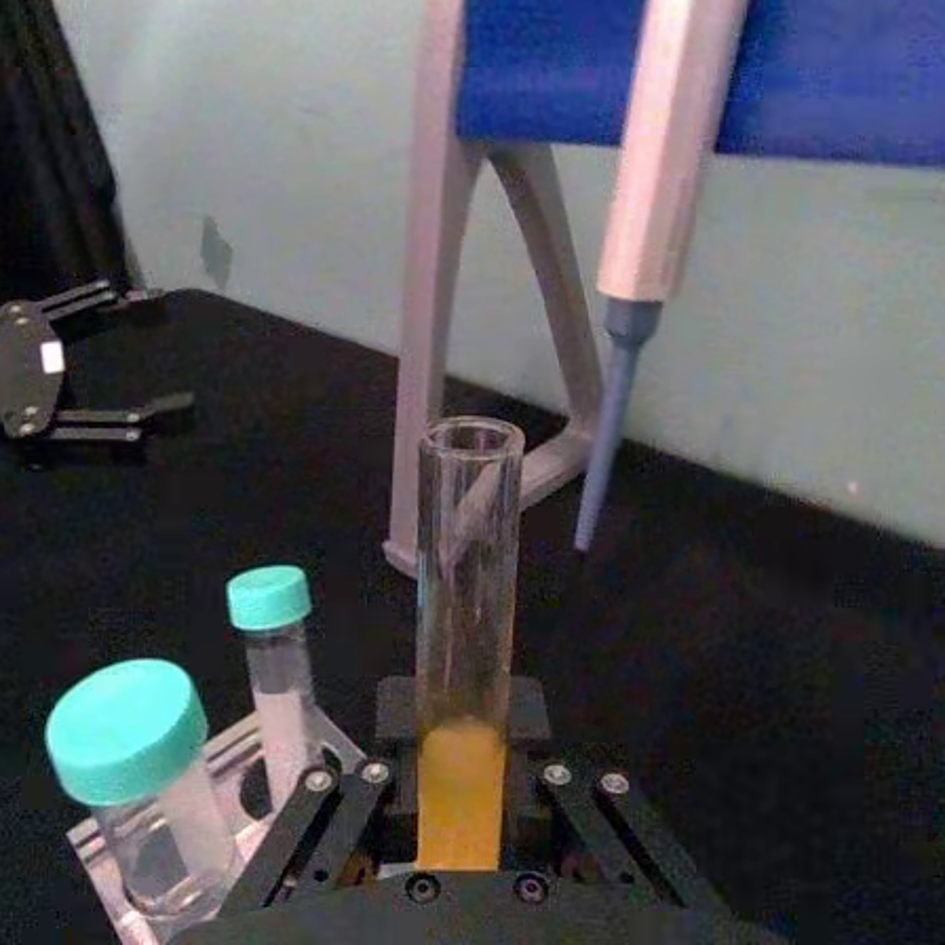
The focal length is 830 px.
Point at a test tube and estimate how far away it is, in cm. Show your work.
Location: (460, 697)
Endpoints: (417, 641), (510, 647)
Apparent span = sqrt((510 - 417)**2 + (647 - 641)**2) = 93 px
True span ~ 1.5 cm
Depth = focal length * true span / apparent span = 830 * 1.5 / 93 = 13.4 cm
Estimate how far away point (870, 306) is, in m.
0.373
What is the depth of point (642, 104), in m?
0.245
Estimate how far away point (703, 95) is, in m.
0.243
